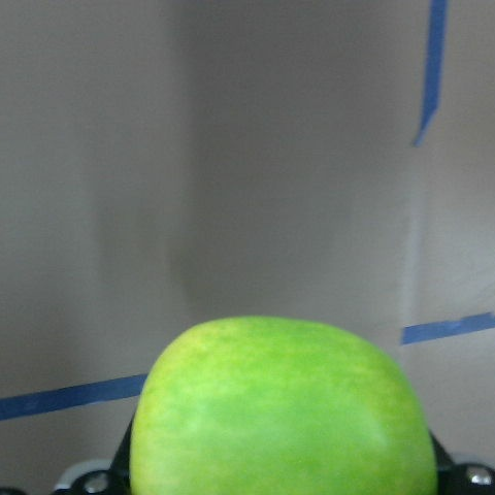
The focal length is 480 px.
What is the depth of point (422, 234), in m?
0.26
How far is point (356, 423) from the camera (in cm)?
13.6
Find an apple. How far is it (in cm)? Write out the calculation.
Pixel: (258, 404)
Endpoints: (137, 405), (420, 405)
Size in the image = 420 − 137 = 283 px
Physical size ≈ 8.8 cm
Distance from the camera = focal length × physical size ÷ size in the image = 480 × 8.8 ÷ 283 = 14.9 cm
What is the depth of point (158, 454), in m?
0.14
